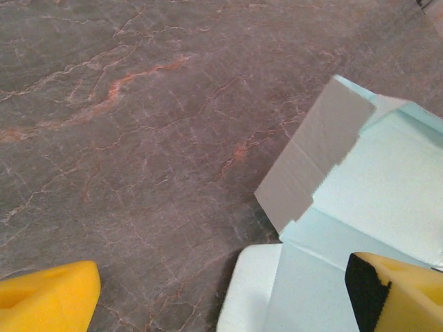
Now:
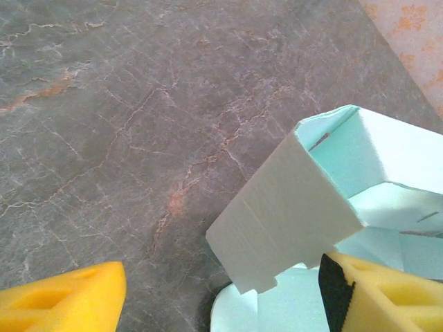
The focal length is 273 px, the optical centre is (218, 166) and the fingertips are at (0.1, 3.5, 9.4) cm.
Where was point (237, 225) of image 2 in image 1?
[285, 165]
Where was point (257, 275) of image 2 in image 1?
[294, 199]
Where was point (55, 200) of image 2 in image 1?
[165, 130]
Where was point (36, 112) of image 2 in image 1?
[161, 77]
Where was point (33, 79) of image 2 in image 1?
[162, 58]
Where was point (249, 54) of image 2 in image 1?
[314, 64]
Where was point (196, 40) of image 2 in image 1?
[272, 48]
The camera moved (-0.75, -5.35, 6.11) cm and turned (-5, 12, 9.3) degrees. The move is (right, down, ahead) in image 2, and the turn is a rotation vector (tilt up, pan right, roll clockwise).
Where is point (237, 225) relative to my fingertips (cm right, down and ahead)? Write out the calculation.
Match in image 1: (285, 165)
Lens distortion: small
Without the rotation = (285, 165) rotated by (5, -12, -9.3) degrees = (224, 135)
Parallax in y = 135 - 225 = -90 px
Pixels from centre = 135 - 166 = -31 px
Depth = (focal length · move down - pixels from centre · move ahead) / parallax = (273 · (-5.35) - (-31) · 6.11) / (-90) = (-1460.55 - (-189.41)) / (-90) = -1271.14 / (-90) = 14.1 cm
Right of the camera = (x - centre x) · depth / focal length = (237 - 218) · 14.1 / 273 = 1.0 cm
Down from the camera = (y - centre y) · depth / focal length = (225 - 166) · 14.1 / 273 = 3.0 cm
Offset = (right, down, depth) - fingertips = (1.0, 3.0, 14.1) - (0.1, 3.5, 9.4) = (0.9, -0.5, 4.7) cm
If I closed now, would that point be between the fingertips? no
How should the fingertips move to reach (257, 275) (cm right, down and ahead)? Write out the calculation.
Match in image 1: (294, 199)
Lens distortion: small
Without the rotation = (294, 199) rotated by (5, -12, -9.3) degrees = (237, 167)
Parallax in y = 167 - 275 = -108 px
Pixels from centre = 167 - 166 = 1 px
Depth = (focal length · move down - pixels from centre · move ahead) / parallax = (273 · (-5.35) - 1 · 6.11) / (-108) = (-1460.55 - 6.11) / (-108) = -1466.66 / (-108) = 13.6 cm
Right of the camera = (x - centre x) · depth / focal length = (257 - 218) · 13.6 / 273 = 1.9 cm
Down from the camera = (y - centre y) · depth / focal length = (275 - 166) · 13.6 / 273 = 5.4 cm
Offset = (right, down, depth) - fingertips = (1.9, 5.4, 13.6) - (0.1, 3.5, 9.4) = (1.8, 1.9, 4.2) cm
If I closed now, would that point be between the fingertips? no
